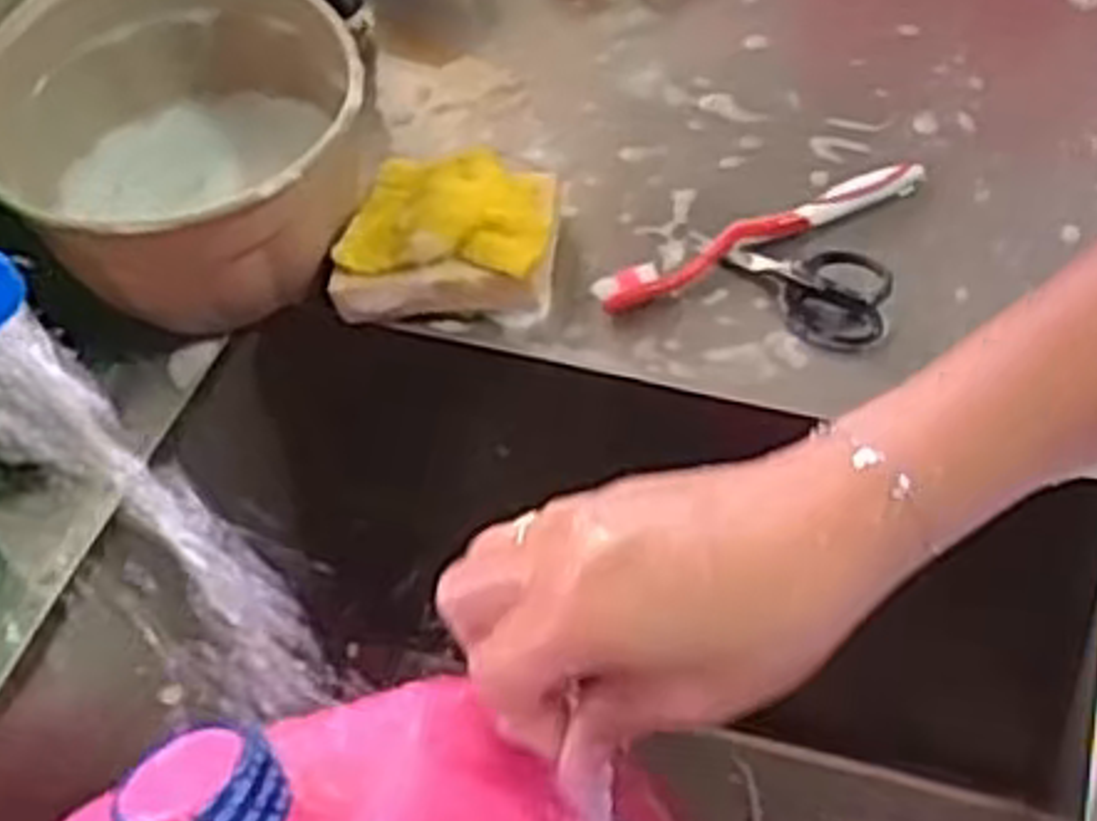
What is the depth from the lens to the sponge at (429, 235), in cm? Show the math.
Opposite edges: (333, 247), (557, 247)
True size across the view ~ 11.0 cm
Size in pixels = 557 - 333 = 224 px
Focal length ~ 1440 px
Depth = focal length * true size / size in pixels = 1440 * 11.0 / 224 = 70.7 cm
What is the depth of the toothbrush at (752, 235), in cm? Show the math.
Opposite edges: (599, 306), (922, 165)
True size across the view ~ 17.8 cm
Size in pixels = sqrt((922 - 599)**2 + (306 - 165)**2) = 352 px
Depth = focal length * true size / size in pixels = 1440 * 17.8 / 352 = 72.8 cm
